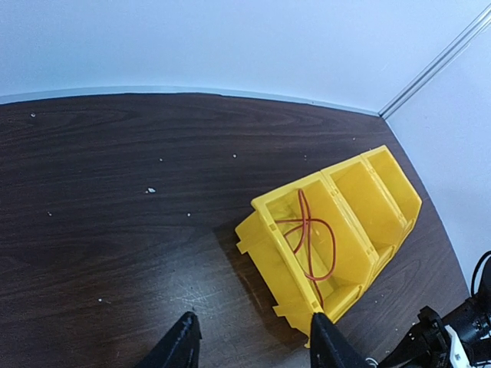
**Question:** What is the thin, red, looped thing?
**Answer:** A cord or rubber band

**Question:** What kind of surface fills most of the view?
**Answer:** A dark brown wood-grain tabletop

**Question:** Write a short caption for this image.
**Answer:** Yellow divided bin on a dark table

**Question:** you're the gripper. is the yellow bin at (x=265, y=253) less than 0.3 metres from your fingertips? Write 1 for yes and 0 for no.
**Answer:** 1

